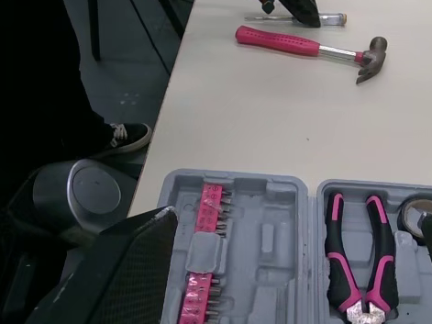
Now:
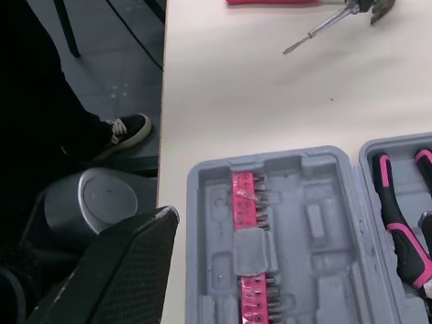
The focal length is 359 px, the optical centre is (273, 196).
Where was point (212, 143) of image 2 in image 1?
[194, 156]
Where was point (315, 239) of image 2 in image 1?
[264, 253]
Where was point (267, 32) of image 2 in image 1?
[265, 72]
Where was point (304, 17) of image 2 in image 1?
[300, 67]
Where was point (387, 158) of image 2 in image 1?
[341, 197]
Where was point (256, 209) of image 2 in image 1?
[218, 218]
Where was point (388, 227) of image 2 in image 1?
[328, 255]
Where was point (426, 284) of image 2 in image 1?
[349, 309]
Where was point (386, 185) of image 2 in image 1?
[334, 219]
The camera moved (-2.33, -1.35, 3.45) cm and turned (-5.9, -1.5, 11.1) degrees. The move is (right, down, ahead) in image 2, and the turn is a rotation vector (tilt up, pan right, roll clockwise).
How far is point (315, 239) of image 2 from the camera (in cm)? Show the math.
In image 1: (264, 253)
Lens distortion: small
Without the rotation = (264, 253) rotated by (5.9, 1.5, -11.1) degrees = (281, 216)
Disparity in x = 281 - 315 = -34 px
Pixels from centre = 281 - 273 = 8 px
Depth = (focal length * move right - pixels from centre * move ahead) / disparity = (359 * (-2.33) - 8 * 3.45) / (-34) = (-836.47 - 27.6) / (-34) = -864.07 / (-34) = 25.4 cm
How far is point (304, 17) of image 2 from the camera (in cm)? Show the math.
In image 1: (300, 67)
Lens distortion: small
Without the rotation = (300, 67) rotated by (5.9, 1.5, -11.1) degrees = (281, 20)
Disparity in x = 281 - 304 = -23 px
Pixels from centre = 281 - 273 = 8 px
Depth = (focal length * move right - pixels from centre * move ahead) / disparity = (359 * (-2.33) - 8 * 3.45) / (-23) = (-836.47 - 27.6) / (-23) = -864.07 / (-23) = 37.6 cm
